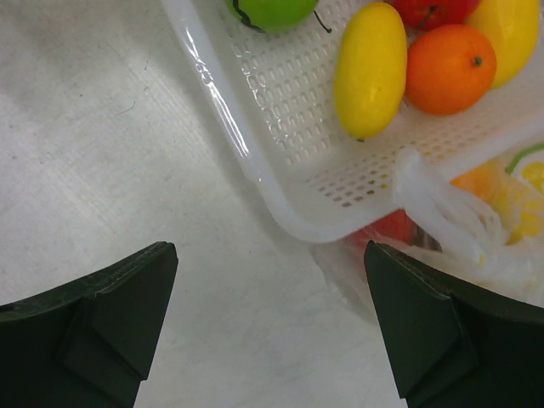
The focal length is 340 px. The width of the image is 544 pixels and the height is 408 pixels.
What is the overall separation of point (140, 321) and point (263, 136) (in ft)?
0.715

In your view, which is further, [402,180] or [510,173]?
[510,173]

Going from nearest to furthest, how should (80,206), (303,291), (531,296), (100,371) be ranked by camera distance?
(100,371) → (531,296) → (80,206) → (303,291)

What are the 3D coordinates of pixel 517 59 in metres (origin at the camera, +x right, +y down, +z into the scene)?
(0.219, -0.128, 0.294)

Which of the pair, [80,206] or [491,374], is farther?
[80,206]

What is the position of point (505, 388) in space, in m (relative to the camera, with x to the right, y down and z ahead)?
(0.046, 0.036, 0.065)

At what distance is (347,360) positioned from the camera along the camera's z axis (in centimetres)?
35.2

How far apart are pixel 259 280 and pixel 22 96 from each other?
25.7 cm

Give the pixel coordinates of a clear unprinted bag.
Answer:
[476, 229]

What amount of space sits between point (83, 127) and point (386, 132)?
0.271 meters

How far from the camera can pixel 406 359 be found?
10.7 centimetres

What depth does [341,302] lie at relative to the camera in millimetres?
344

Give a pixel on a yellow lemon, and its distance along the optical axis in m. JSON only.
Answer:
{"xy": [370, 68], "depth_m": 0.257}

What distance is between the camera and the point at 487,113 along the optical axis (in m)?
0.285

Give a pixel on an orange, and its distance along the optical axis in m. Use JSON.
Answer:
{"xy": [449, 68], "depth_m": 0.264}

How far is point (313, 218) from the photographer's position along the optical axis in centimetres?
22.7

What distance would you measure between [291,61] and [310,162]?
0.308 ft

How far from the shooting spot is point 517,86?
308mm

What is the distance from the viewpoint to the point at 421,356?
0.096 metres

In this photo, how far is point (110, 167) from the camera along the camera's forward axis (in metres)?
0.287
